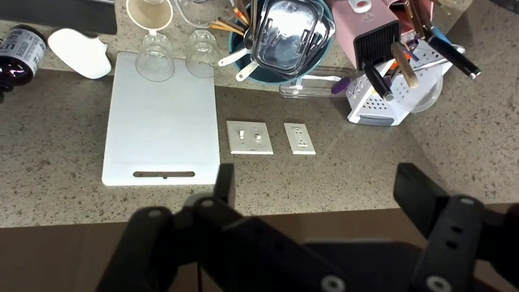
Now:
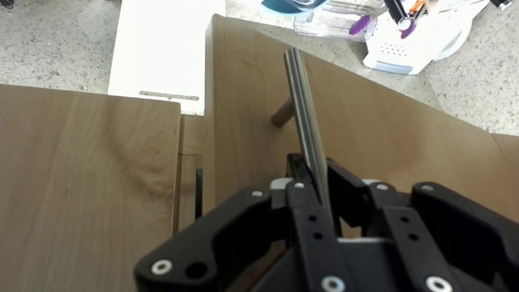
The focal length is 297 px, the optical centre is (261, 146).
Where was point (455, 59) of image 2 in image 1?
[431, 110]
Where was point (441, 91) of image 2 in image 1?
[423, 140]
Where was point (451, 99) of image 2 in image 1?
[433, 148]
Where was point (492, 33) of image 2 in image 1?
[462, 87]
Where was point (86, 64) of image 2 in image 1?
[78, 149]
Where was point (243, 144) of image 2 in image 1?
out of view
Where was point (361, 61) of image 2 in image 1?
[346, 117]
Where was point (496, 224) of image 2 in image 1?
on the gripper
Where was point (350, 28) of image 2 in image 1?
[332, 87]
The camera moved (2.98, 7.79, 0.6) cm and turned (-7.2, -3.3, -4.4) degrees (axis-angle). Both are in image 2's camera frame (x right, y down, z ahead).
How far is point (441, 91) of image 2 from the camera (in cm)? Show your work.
In image 1: (423, 140)
Lens distortion: small
Corrected for the turn = (423, 140) rotated by (7.2, 3.3, 4.4) degrees = (449, 115)
Disparity in y = 115 - 91 = 24 px
Pixels from centre = 115 - 146 = -31 px
Depth = (focal length · move down - pixels from centre · move ahead) / disparity = (297 · 7.79 - (-31) · 0.6) / 24 = (2313.63 - (-18.6)) / 24 = 2332.23 / 24 = 97.2 cm
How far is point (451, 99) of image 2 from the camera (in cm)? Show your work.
In image 1: (433, 148)
Lens distortion: small
Corrected for the turn = (433, 148) rotated by (7.2, 3.3, 4.4) degrees = (458, 124)
Disparity in y = 124 - 99 = 25 px
Pixels from centre = 124 - 146 = -22 px
Depth = (focal length · move down - pixels from centre · move ahead) / disparity = (297 · 7.79 - (-22) · 0.6) / 25 = (2313.63 - (-13.2)) / 25 = 2326.83 / 25 = 93.1 cm
